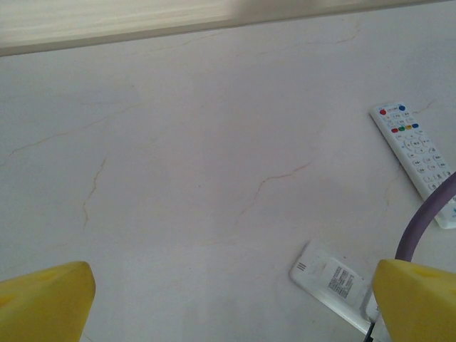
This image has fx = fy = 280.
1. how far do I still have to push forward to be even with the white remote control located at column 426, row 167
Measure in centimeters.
24.7 centimeters
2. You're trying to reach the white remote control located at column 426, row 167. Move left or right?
right
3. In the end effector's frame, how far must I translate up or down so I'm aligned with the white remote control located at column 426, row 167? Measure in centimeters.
down 7.5 centimeters
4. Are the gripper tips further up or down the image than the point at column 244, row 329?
up
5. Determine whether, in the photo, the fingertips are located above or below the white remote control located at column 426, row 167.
below
